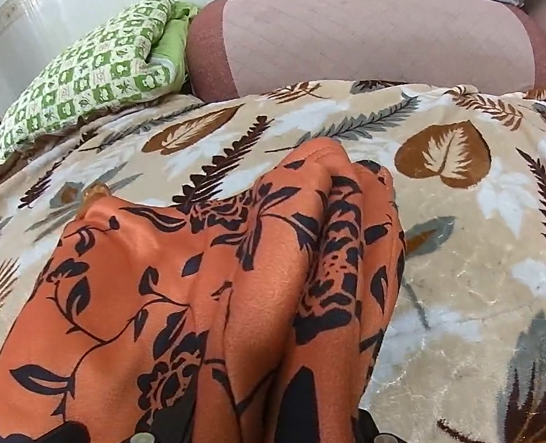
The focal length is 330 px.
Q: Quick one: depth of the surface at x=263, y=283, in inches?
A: 4.1 in.
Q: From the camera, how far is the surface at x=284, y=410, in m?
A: 0.072 m.
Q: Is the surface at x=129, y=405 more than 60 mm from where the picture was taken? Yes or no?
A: Yes.
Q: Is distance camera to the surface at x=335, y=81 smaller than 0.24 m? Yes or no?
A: No.
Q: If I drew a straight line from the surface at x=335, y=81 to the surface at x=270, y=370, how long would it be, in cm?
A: 56.2 cm.
